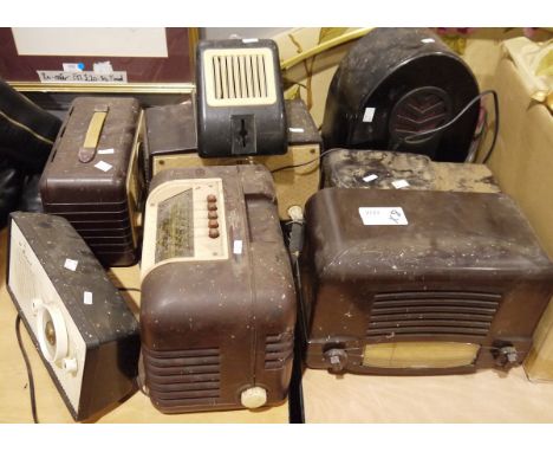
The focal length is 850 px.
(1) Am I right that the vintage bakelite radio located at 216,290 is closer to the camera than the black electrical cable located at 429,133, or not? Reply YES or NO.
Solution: YES
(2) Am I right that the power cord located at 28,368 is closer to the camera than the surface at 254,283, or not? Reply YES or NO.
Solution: NO
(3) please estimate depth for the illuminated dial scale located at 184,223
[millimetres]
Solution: 1168
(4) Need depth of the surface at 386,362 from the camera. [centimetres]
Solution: 123.7
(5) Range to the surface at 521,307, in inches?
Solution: 46.1
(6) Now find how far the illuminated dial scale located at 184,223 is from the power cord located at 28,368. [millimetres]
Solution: 333
